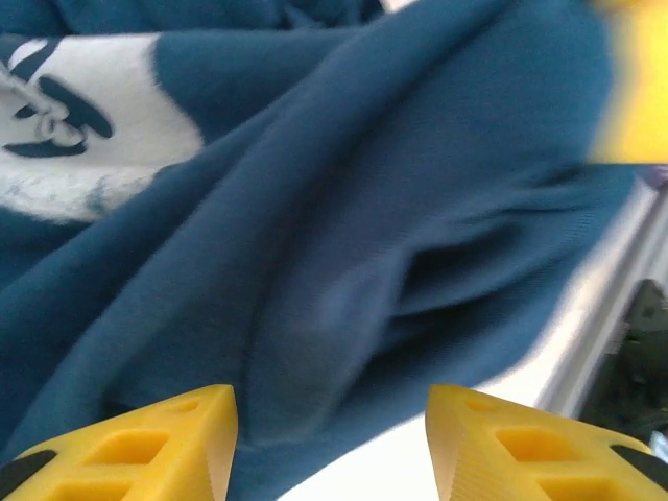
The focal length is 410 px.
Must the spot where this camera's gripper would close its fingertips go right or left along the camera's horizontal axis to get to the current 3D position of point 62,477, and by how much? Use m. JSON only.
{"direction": "left", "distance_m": 0.039}

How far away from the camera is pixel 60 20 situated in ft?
0.729

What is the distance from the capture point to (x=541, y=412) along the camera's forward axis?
2.94 inches

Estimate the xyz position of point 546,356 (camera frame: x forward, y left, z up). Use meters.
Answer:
(0.327, -0.176, -0.084)

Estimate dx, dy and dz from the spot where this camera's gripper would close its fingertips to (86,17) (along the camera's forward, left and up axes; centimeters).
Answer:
(12.5, 13.1, 16.1)

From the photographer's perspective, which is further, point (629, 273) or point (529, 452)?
point (629, 273)

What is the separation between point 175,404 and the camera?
0.262 feet

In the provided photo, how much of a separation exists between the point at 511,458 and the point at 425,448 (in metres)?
0.216

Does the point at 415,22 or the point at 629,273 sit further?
the point at 629,273

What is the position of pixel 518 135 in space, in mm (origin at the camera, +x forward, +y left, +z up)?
(67, -31, 19)

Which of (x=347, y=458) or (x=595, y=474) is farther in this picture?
(x=347, y=458)

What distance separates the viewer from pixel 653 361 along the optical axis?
0.341 metres

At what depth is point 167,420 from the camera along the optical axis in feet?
0.241

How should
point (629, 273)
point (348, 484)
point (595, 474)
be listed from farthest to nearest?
point (629, 273), point (348, 484), point (595, 474)

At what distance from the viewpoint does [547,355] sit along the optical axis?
328mm

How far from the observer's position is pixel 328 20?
29.4 cm

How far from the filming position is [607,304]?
384 mm

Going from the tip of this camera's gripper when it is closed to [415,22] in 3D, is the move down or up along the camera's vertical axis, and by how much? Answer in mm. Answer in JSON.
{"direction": "up", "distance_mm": 73}

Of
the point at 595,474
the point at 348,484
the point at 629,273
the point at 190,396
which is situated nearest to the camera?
the point at 595,474

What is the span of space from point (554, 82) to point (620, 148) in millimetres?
14

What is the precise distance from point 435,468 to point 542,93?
77 mm

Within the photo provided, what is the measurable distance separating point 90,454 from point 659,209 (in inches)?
24.15

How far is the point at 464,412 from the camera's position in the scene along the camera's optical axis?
7.5 centimetres

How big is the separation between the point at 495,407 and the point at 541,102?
5.5 cm

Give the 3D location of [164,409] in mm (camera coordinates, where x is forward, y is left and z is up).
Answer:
(78, 31, -30)

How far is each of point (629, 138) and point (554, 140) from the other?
0.010 m

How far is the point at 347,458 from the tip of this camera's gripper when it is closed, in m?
0.161
